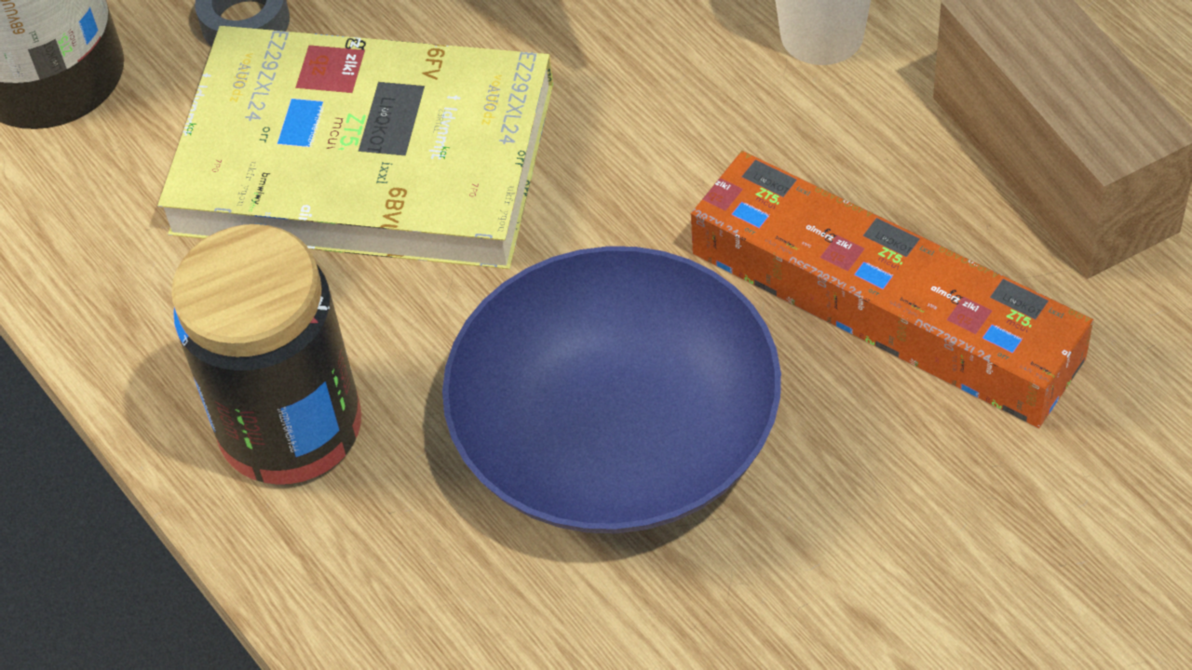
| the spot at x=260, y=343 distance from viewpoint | 107.6 cm |
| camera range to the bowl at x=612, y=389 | 119.1 cm |
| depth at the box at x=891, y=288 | 117.6 cm |
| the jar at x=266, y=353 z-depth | 108.5 cm |
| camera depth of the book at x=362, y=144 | 126.5 cm |
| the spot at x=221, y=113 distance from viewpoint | 128.4 cm |
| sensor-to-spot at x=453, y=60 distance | 129.5 cm |
